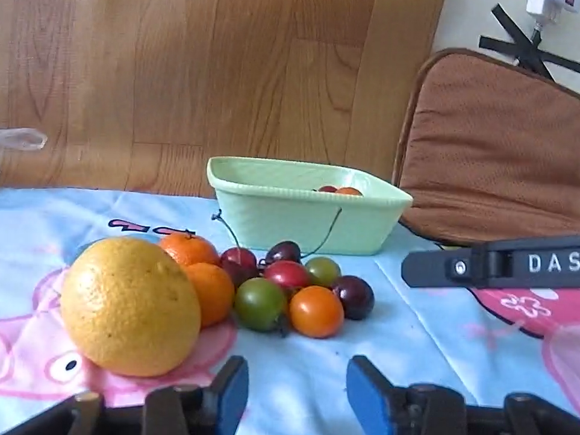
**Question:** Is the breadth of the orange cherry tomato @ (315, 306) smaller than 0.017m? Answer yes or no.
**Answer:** no

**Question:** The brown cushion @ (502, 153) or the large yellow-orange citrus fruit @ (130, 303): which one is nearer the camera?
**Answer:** The large yellow-orange citrus fruit is closer.

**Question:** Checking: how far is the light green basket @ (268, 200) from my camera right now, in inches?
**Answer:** Looks like 13in.

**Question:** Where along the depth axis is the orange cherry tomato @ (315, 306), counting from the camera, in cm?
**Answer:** It's 25cm away.

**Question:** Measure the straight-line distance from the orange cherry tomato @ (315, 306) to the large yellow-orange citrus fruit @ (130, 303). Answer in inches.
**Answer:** It comes to 4in.

